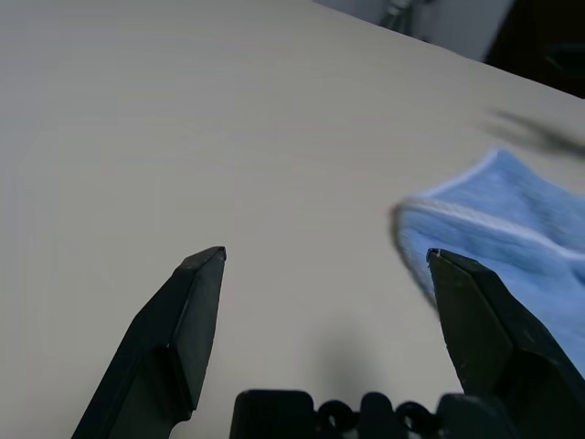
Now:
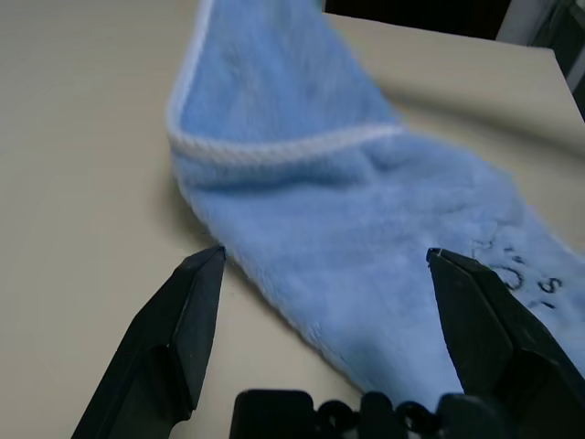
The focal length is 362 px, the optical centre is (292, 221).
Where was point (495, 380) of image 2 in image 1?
on the gripper
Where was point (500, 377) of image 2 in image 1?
on the gripper
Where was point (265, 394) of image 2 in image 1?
on the gripper
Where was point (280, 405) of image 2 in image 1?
on the gripper
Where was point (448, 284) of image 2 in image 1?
on the gripper
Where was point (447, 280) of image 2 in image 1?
on the gripper
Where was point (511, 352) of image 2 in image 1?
on the gripper
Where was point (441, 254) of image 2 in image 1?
on the gripper
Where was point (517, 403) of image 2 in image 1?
on the gripper
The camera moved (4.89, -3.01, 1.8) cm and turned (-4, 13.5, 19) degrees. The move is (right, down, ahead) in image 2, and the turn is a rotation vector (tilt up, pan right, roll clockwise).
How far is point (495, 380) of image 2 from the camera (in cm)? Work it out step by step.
Match in image 1: it moves with the camera, so can't triangulate
Depth ≈ 7.7 cm
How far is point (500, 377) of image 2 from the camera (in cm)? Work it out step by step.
Match in image 1: it moves with the camera, so can't triangulate
Depth ≈ 7.6 cm
